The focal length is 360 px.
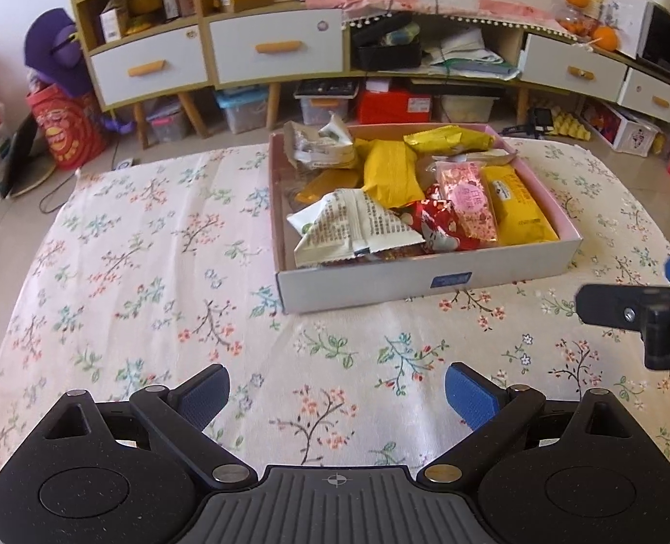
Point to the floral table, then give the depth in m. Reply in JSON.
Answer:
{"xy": [144, 256], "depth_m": 0.316}

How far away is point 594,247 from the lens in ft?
1.016

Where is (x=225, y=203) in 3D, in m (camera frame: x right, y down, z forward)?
(-0.114, -0.072, 0.361)

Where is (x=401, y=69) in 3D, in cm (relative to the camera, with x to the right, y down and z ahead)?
(19.2, -59.4, 93.4)

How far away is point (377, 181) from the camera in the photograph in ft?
0.991

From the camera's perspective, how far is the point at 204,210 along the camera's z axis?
0.354m

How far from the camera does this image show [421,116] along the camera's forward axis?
1.067 meters

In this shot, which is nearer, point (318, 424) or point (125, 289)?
point (318, 424)

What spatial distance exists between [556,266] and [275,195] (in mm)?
252

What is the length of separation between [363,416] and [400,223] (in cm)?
12.6

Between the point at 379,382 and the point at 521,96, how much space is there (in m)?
1.213

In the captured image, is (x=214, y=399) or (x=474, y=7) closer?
(x=214, y=399)

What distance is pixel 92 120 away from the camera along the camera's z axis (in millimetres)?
1009

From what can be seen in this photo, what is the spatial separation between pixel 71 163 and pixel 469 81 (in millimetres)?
1407

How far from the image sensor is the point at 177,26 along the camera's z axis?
768mm

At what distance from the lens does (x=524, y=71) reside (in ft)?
2.948

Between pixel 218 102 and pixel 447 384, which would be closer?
pixel 447 384

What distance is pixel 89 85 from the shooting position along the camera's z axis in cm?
88.4
